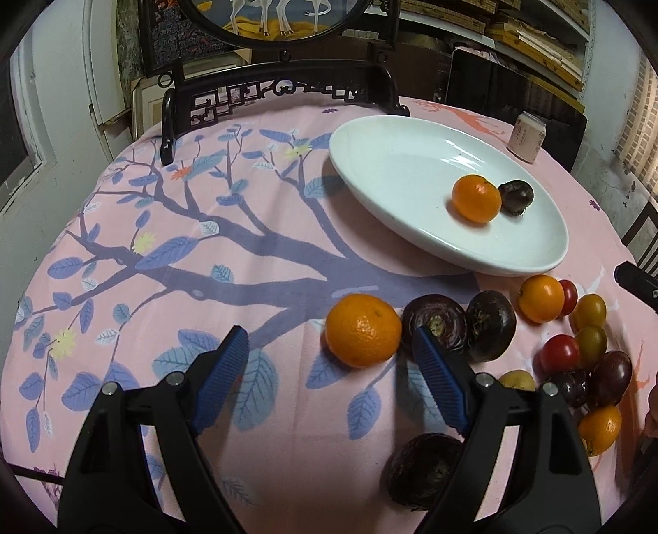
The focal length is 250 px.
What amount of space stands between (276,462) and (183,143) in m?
0.38

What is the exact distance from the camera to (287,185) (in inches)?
8.70

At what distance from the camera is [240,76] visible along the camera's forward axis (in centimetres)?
28.1

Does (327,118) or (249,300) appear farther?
(327,118)

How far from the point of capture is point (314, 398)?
113 mm

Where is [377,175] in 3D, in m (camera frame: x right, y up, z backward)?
(0.046, 0.081, -0.228)

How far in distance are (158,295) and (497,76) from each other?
2710 mm

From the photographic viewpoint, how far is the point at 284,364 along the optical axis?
4.85 inches

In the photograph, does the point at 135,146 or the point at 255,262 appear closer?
the point at 255,262

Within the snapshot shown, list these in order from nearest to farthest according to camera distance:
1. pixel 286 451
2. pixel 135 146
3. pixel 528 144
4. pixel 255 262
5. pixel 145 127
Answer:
1. pixel 286 451
2. pixel 255 262
3. pixel 135 146
4. pixel 528 144
5. pixel 145 127

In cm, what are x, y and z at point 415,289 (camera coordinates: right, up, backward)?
(5.7, -1.9, -15.8)

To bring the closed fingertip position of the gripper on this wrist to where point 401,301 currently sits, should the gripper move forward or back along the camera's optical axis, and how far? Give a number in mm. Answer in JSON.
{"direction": "forward", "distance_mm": 21}

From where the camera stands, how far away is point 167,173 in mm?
246

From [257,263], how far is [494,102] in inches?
100.32

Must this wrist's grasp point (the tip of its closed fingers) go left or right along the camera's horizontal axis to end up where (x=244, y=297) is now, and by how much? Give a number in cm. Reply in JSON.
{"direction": "left", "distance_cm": 5.2}

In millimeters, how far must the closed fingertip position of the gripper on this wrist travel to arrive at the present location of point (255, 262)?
69

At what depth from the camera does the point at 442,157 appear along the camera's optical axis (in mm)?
275

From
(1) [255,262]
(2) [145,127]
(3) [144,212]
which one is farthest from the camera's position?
(2) [145,127]

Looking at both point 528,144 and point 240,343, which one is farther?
point 528,144

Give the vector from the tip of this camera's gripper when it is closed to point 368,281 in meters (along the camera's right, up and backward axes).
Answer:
(0.025, 0.021, -0.029)

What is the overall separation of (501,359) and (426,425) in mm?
68

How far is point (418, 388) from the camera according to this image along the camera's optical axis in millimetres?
117

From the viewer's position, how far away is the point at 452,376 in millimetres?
75

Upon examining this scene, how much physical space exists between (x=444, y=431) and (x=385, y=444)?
3.4cm

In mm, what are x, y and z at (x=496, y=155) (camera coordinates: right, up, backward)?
(224, 142, -263)

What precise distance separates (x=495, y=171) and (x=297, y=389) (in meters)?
0.33

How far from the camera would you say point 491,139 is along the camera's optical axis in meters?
0.39
